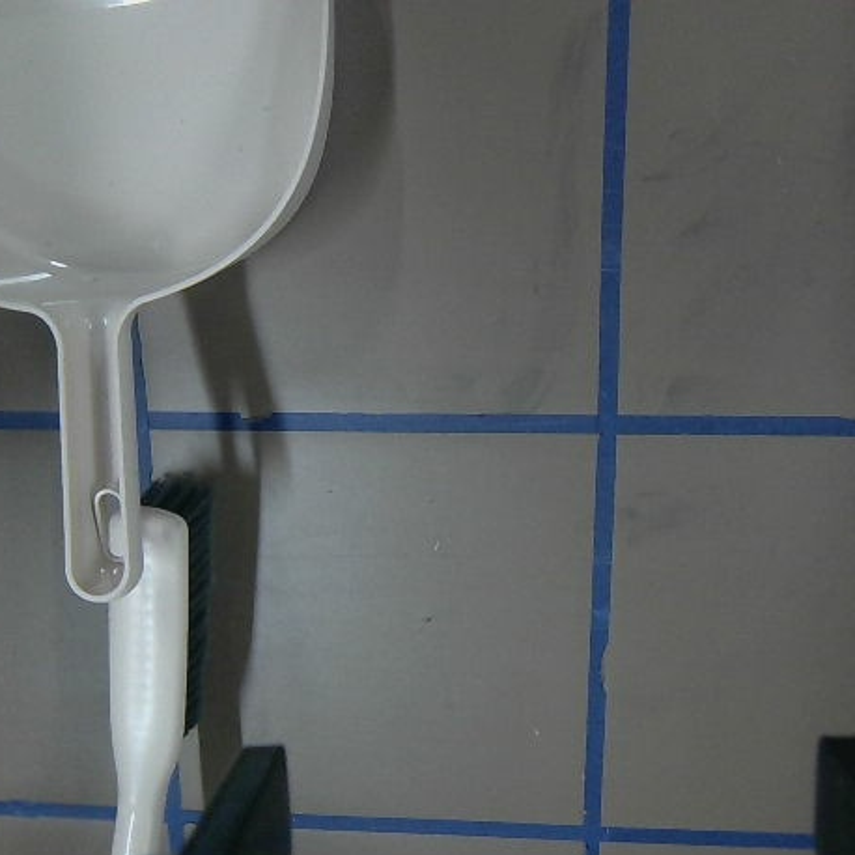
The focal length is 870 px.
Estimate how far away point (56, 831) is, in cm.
51.4
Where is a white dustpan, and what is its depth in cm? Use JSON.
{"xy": [90, 154], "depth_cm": 42.5}
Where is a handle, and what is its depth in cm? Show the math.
Location: (98, 419)
Endpoints: (88, 312), (111, 599)
Size in the image = sqrt((111 - 88)^2 + (599 - 312)^2) = 288 px
Physical size: about 12.4 cm
Depth = focal length * physical size / size in the image = 870 * 12.4 / 288 = 37.5 cm
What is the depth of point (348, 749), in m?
0.488
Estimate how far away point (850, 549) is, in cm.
44.2
